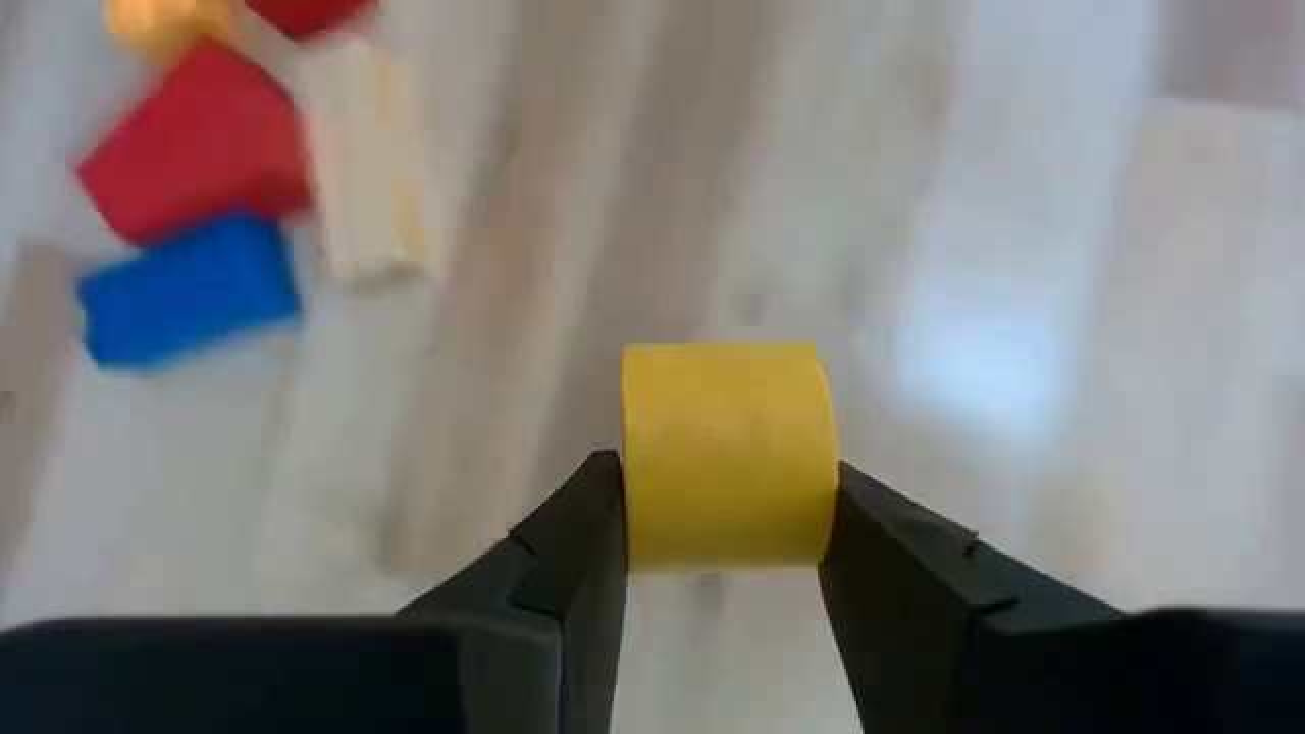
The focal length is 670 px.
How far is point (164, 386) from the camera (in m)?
0.222
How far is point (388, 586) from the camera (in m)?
0.196
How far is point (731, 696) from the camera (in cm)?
17.2
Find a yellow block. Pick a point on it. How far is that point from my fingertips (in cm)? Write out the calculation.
Where the fingertips would meet: pixel (726, 485), depth ≈ 10.9 cm
Yellow block: pixel (731, 445), depth ≈ 9.0 cm
Forward = object depth − fingertip depth = 9.0 − 10.9 = -1.9 cm
Right of the fingertips ≈ -0.1 cm
Down from the fingertips ≈ -0.9 cm
Distance = √(forward² + right² + down²) = √((-1.9)² + (-0.1)² + (-0.9)²) = 2.1 cm
